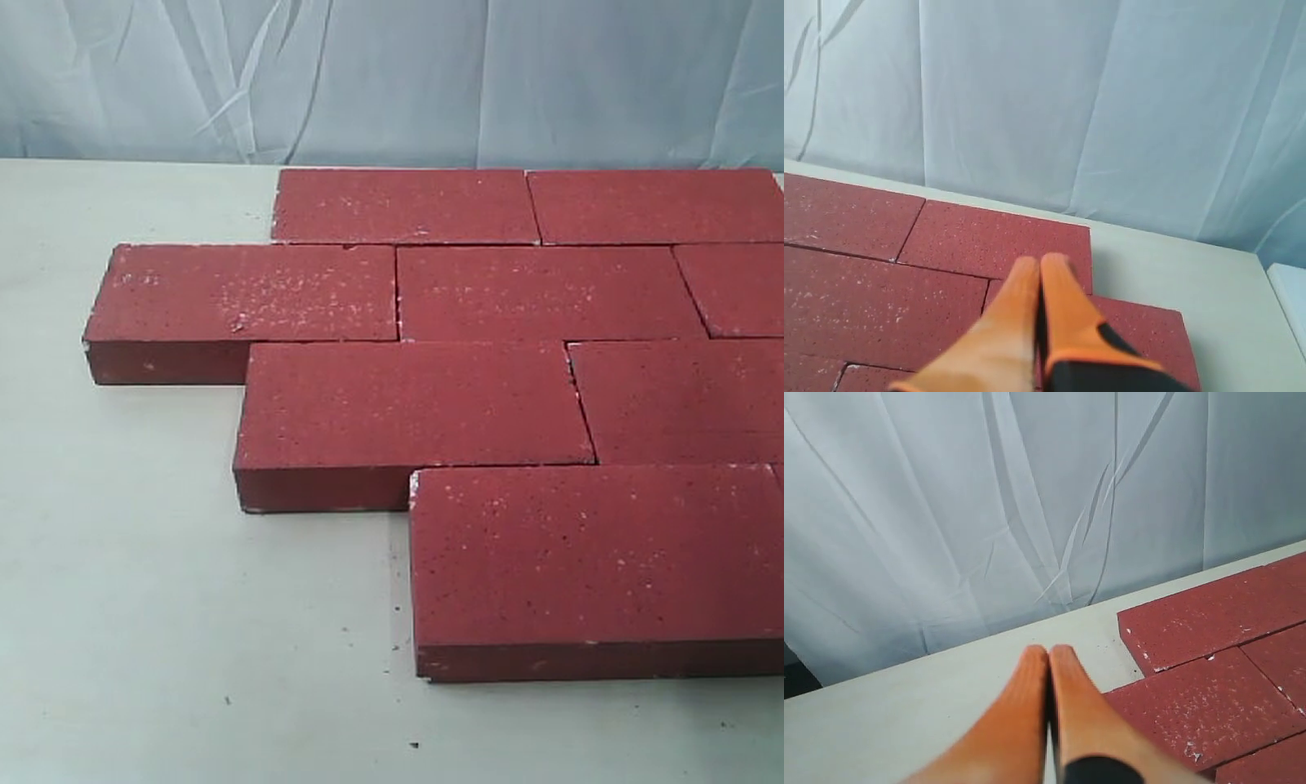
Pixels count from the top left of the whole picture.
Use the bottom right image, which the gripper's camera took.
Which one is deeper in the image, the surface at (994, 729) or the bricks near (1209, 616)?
the bricks near (1209, 616)

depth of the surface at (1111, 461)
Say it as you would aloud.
fifty-nine centimetres

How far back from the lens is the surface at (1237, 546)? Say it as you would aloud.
seventy-three centimetres

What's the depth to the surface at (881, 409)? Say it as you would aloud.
forty-eight centimetres

